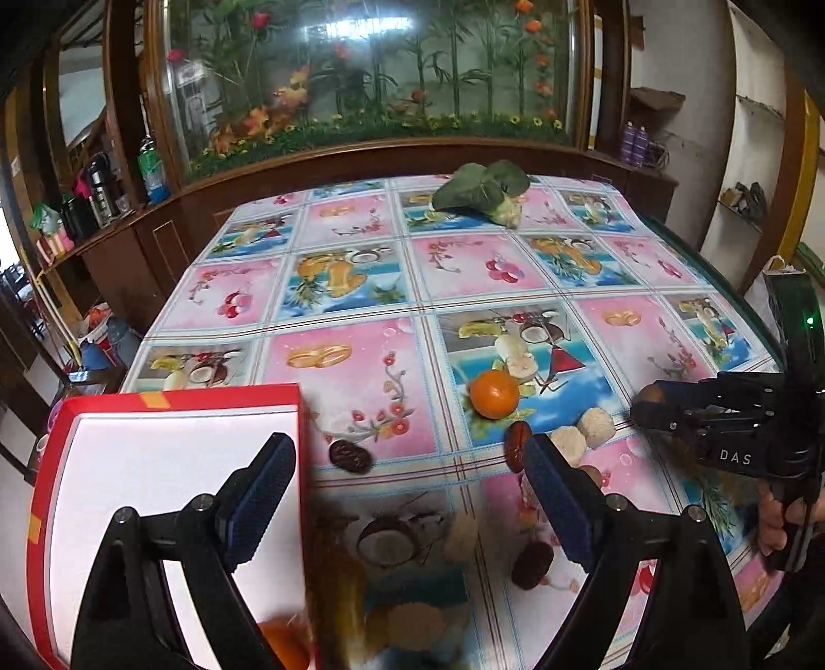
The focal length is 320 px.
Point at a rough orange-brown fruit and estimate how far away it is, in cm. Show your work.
Pixel: (494, 391)
Edge pixels: (491, 369), (497, 419)
Size in the image = sqrt((497 - 491)**2 + (419 - 369)**2) = 50 px
True size ~ 3.2 cm
Depth = focal length * true size / size in the image = 320 * 3.2 / 50 = 20.5 cm
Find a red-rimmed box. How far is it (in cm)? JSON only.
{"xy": [147, 452], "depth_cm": 16.7}
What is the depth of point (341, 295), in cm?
30.2
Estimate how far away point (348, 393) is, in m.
0.22
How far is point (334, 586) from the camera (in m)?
0.13
